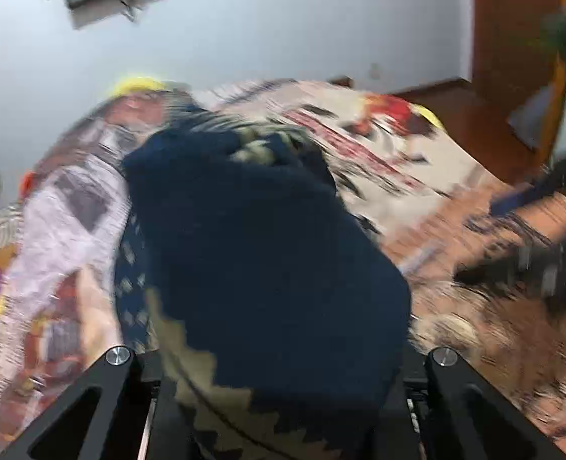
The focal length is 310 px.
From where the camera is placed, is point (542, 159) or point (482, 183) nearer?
point (482, 183)

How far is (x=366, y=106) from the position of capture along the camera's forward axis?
1.583 feet

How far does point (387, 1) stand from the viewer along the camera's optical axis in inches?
50.45

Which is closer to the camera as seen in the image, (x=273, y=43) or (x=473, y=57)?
(x=273, y=43)

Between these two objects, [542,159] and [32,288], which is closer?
[32,288]

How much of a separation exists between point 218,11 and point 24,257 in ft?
3.980

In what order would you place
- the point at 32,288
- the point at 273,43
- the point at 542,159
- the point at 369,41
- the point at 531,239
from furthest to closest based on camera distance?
1. the point at 369,41
2. the point at 273,43
3. the point at 542,159
4. the point at 32,288
5. the point at 531,239

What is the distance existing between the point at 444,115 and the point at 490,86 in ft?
1.721

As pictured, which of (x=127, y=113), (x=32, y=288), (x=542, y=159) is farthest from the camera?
(x=542, y=159)

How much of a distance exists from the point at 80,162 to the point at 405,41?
5.907 feet

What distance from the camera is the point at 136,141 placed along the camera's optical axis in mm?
505

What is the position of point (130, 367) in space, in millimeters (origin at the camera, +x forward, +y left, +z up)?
(66, 38, -35)

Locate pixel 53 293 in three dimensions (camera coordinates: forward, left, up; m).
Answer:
(0.316, 0.296, -0.093)

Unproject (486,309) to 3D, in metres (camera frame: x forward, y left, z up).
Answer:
(0.208, -0.164, -0.070)

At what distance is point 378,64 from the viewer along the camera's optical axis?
60.27 inches

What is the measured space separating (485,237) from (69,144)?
72.4cm

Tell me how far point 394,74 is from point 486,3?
878 millimetres

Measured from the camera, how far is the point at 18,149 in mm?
1029

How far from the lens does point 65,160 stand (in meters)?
0.490

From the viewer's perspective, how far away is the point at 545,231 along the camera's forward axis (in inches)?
8.93

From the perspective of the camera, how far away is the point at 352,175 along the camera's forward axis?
0.350 metres

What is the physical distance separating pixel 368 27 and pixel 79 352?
1.773 meters

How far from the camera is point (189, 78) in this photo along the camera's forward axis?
3.997ft
